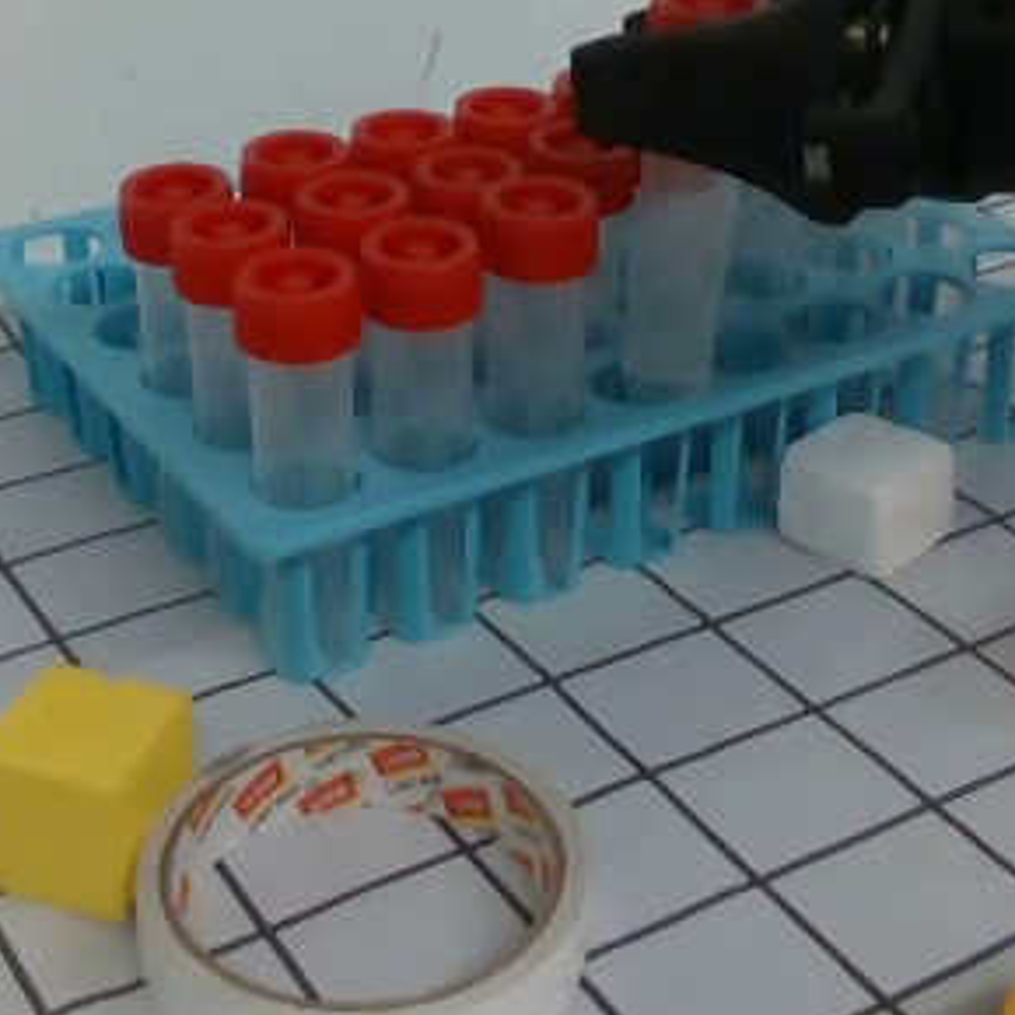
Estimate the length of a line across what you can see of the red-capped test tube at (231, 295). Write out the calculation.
Actual span: about 6.2 cm
Edges: (231, 201), (231, 446)
Apparent span = 446 - 201 = 245 px
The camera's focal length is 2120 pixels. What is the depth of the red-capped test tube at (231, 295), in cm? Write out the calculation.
Distance from the camera = focal length * actual span / apparent span = 2120 * 6.2 / 245 = 53.6 cm
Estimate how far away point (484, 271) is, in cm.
52.2
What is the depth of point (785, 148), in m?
0.47
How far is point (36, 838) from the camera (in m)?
0.45
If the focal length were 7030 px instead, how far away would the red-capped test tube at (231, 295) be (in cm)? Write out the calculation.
Distance from the camera = focal length * actual span / apparent span = 7030 * 6.2 / 245 = 177.9 cm
